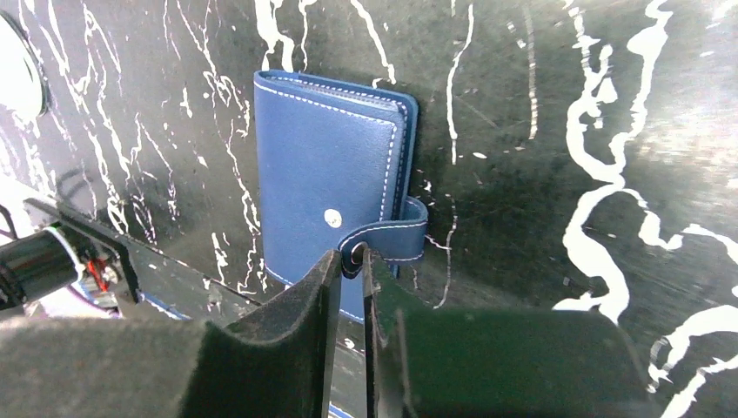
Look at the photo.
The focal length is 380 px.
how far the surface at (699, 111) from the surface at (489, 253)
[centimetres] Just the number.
8.0

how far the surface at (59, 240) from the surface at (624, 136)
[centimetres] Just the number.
47.2

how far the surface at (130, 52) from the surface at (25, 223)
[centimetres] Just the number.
40.3

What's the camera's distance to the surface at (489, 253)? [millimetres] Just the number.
155

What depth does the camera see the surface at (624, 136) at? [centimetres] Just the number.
11.4

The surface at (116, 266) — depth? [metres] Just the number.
0.362

